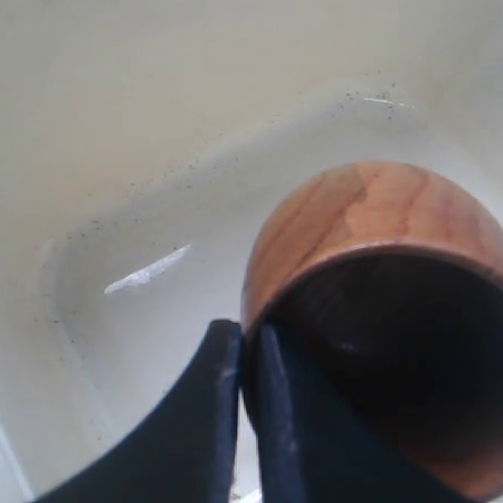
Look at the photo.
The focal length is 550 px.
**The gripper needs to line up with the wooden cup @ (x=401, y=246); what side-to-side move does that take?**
right by 1.0 in

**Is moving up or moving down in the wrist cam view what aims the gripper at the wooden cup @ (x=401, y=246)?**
up

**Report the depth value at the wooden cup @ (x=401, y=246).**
3.8 in

